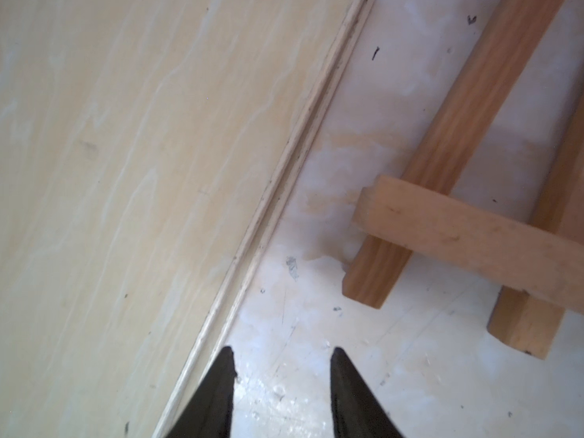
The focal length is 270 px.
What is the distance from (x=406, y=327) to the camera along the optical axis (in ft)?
0.479

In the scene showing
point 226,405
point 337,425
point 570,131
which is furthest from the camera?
point 570,131

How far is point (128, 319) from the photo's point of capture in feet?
0.469

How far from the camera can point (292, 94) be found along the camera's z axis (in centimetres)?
13.7

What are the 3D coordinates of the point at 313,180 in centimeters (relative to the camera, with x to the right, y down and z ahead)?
(1.1, -1.9, 14.3)

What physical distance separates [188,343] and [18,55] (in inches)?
6.93

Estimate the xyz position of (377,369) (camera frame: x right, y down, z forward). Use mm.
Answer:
(46, 76, 147)

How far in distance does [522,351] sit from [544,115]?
0.349 feet

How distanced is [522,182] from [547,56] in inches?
2.30

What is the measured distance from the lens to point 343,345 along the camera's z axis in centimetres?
14.8

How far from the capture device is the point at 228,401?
0.081 m

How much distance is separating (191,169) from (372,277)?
0.105 metres

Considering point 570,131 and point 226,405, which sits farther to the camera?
point 570,131

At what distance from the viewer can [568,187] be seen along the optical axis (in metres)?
0.126

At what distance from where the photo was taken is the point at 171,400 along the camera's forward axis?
0.482 ft

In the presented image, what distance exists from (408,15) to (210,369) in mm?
174

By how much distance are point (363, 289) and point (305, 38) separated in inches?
4.76

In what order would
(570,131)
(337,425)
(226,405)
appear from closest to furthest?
1. (226,405)
2. (337,425)
3. (570,131)

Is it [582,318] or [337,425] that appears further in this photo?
[582,318]

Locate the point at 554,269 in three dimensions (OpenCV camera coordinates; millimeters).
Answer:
(89, 16, 96)

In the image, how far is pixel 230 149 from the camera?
5.42 inches

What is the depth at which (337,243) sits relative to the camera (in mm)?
145
